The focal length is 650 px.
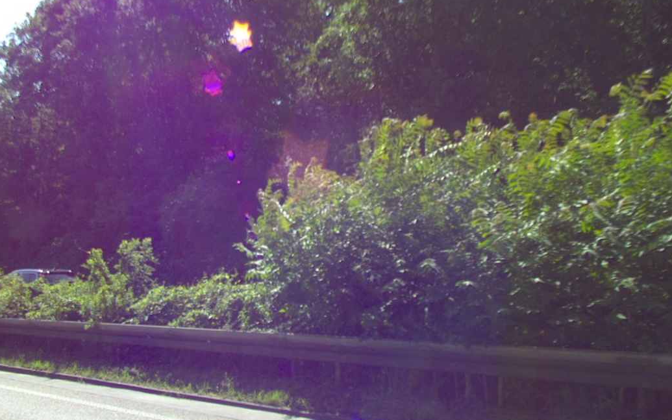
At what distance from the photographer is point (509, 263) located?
667cm

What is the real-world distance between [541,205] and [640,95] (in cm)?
135

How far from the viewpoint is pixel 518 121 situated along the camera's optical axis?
784 cm

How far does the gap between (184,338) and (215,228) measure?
23.2 m

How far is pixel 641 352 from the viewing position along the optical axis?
5761mm

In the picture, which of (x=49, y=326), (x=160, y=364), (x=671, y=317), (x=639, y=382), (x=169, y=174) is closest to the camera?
(x=639, y=382)

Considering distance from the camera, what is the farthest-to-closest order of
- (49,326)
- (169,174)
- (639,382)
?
(169,174) > (49,326) > (639,382)

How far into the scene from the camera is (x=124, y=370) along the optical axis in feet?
30.9

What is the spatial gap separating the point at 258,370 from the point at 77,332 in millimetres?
3692

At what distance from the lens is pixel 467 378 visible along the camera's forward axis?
6.78m

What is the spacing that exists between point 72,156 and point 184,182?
11893 mm

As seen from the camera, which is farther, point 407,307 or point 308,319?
point 308,319

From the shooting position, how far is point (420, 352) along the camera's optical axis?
22.7 feet

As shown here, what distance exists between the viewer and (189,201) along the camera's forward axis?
31.7m

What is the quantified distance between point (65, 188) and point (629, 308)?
148 feet

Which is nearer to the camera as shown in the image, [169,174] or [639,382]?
[639,382]

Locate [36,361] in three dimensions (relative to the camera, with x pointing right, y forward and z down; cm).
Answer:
(-524, 1065, 256)

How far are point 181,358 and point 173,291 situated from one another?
1191mm

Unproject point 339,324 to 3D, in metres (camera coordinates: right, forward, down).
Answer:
(0.04, 7.78, 1.35)

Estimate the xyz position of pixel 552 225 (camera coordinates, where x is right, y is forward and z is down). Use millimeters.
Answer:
(2067, 6562, 164)

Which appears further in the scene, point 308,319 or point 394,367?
point 308,319

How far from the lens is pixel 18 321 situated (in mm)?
11572

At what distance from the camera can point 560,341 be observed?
6329 millimetres
